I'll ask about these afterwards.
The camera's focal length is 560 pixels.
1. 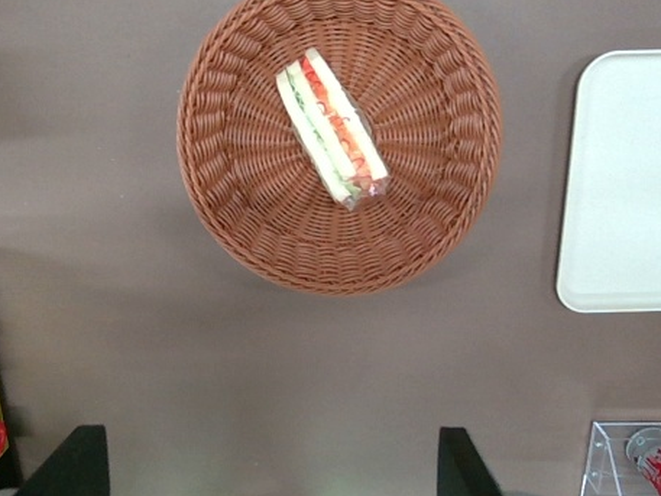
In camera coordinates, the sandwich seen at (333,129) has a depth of 463 mm.
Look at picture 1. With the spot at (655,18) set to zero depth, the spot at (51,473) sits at -408 mm.
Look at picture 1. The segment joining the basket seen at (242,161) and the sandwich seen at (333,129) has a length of 131 mm.
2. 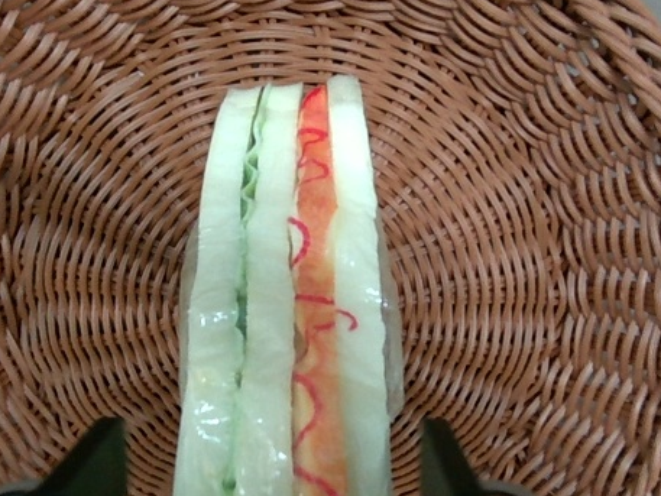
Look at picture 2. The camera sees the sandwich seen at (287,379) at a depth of 129 mm.
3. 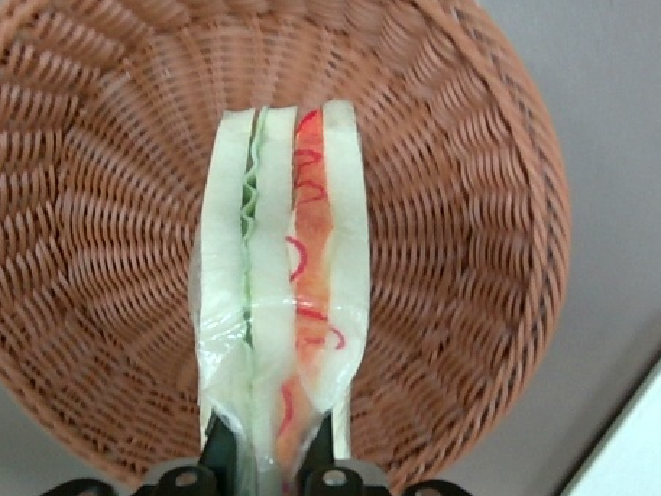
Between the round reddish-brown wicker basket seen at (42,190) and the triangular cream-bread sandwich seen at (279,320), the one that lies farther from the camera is the round reddish-brown wicker basket.
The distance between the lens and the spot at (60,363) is 301 mm.
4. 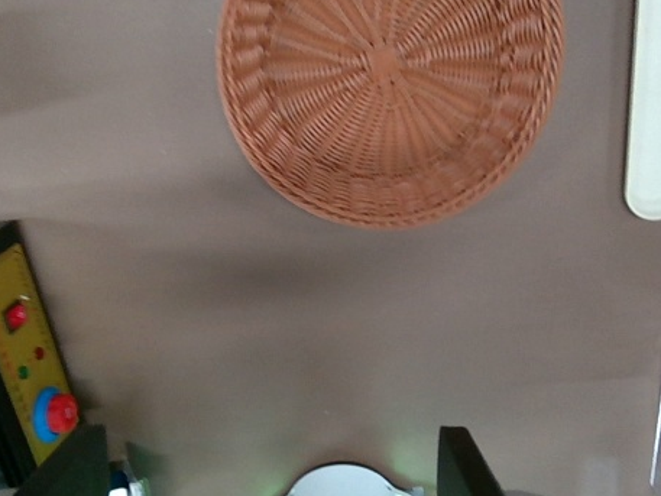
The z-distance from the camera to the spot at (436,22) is 507 mm.
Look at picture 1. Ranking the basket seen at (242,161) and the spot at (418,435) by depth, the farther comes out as the spot at (418,435).
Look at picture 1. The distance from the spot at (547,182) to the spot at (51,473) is 547 mm.
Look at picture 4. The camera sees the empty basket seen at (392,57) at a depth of 519 mm.
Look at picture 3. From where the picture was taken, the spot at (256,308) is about 140 mm away.
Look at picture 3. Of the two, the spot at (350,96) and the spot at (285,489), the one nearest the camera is the spot at (285,489).
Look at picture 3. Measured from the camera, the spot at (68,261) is 309 mm away.
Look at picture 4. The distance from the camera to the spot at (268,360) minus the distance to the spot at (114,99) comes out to 111 mm.
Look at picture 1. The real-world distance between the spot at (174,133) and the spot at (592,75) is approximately 410 mm.
